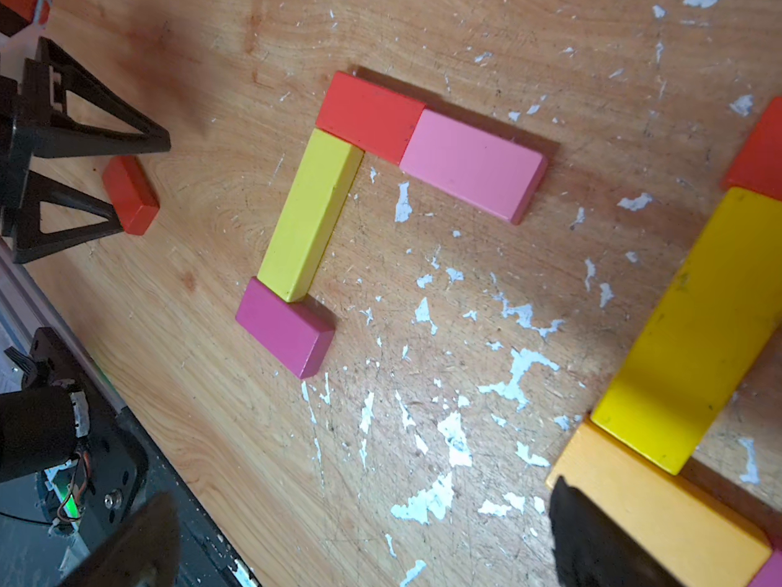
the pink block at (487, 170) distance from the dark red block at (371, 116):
68 mm
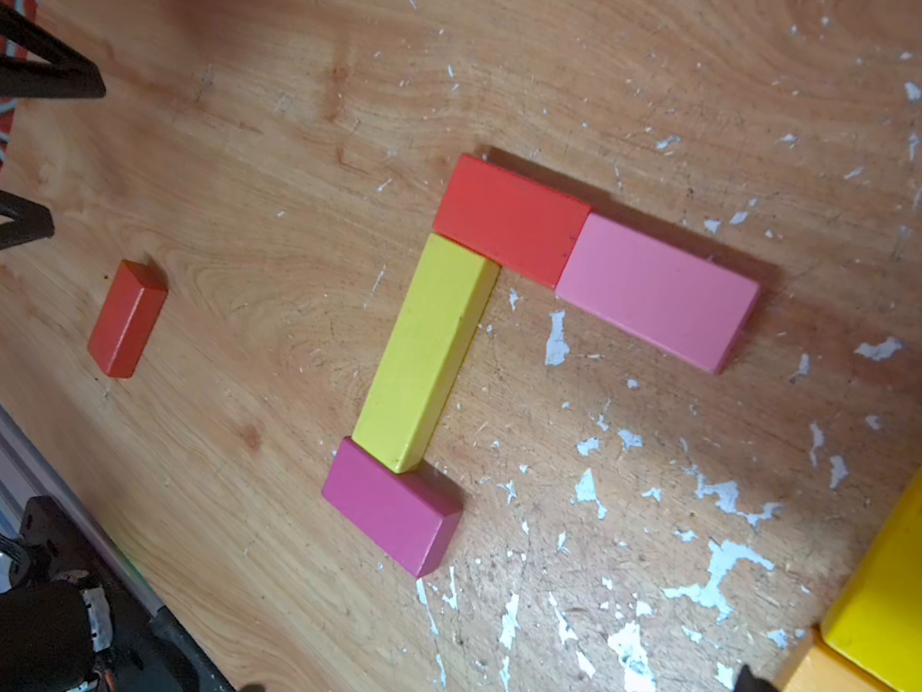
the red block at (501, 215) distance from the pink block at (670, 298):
71 mm
